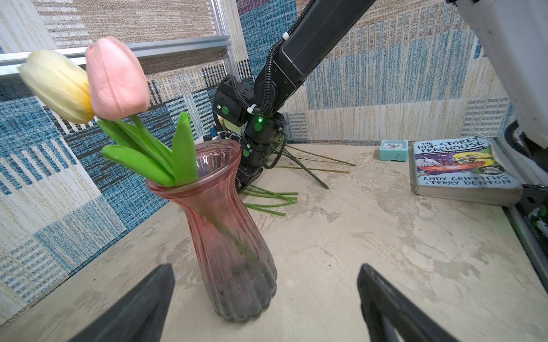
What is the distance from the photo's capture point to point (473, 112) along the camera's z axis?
18.98 inches

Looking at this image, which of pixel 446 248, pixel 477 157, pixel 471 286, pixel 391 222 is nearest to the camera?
pixel 471 286

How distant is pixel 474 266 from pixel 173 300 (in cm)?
43.8

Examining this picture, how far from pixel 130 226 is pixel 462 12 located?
2.444ft

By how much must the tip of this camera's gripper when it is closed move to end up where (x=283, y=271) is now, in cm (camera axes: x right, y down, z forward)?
(3.3, 11.1, 21.7)

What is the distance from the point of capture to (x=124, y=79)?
117 millimetres

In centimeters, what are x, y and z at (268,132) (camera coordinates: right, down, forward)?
(1.0, -5.9, 36.4)

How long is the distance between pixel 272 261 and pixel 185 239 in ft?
0.780

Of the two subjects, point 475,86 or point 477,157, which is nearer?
point 477,157

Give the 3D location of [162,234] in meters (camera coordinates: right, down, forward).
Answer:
(-0.239, 0.154, 0.458)

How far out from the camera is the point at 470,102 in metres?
0.476

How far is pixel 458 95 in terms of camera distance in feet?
1.576

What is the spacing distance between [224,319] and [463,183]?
45.9 cm

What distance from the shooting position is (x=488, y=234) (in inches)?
11.30

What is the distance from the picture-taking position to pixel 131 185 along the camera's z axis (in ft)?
1.749

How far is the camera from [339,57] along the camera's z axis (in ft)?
1.891

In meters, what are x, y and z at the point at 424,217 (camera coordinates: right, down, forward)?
(0.282, 0.086, 0.335)

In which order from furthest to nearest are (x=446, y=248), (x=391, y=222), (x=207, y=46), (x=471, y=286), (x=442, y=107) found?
1. (x=207, y=46)
2. (x=442, y=107)
3. (x=391, y=222)
4. (x=446, y=248)
5. (x=471, y=286)

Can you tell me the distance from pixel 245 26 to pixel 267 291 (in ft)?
2.481

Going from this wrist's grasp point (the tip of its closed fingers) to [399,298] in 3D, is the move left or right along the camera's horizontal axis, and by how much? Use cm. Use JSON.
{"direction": "right", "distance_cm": 5.1}

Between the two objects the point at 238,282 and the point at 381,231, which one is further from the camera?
the point at 381,231

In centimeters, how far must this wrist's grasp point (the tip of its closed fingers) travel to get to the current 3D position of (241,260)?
14.4

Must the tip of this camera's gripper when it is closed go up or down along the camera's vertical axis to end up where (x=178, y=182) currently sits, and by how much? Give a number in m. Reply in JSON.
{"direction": "up", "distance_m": 0.037}

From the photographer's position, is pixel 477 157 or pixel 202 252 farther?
pixel 477 157

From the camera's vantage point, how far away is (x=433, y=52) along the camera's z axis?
466 millimetres

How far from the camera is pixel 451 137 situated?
529 millimetres

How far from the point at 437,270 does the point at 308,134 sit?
1.827ft
